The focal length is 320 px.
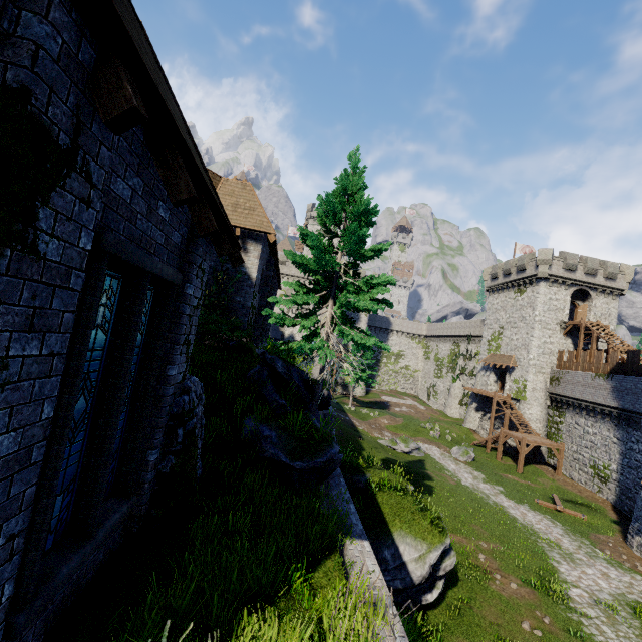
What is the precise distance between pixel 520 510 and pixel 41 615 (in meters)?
26.8

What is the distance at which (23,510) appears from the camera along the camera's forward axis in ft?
8.74

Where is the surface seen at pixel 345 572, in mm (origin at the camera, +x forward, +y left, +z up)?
(6422, -492, -5027)

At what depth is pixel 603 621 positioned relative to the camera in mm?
12711

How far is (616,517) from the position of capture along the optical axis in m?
23.0

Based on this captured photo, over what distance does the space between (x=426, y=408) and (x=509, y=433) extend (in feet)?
80.1

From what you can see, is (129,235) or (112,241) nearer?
(112,241)

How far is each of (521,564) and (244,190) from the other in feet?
76.9

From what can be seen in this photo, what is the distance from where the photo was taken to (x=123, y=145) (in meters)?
3.47

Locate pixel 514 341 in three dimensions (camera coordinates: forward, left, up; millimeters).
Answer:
(38781, -23329, -2484)

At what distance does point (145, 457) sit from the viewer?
557 centimetres

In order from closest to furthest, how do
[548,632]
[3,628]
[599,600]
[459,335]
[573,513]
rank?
[3,628] → [548,632] → [599,600] → [573,513] → [459,335]

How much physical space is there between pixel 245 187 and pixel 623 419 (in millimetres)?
32825

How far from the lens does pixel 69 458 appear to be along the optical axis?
3719mm

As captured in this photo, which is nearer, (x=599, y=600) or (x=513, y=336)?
(x=599, y=600)

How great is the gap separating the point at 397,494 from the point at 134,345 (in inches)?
462

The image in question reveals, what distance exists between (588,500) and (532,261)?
24579mm

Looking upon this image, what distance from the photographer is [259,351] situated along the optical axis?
1131 centimetres

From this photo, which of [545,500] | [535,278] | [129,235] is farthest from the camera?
[535,278]

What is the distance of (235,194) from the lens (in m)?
17.4

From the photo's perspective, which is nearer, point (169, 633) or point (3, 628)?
point (3, 628)

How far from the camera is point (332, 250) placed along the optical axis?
1220cm

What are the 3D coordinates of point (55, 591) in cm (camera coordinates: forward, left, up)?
(346, 286, -291)
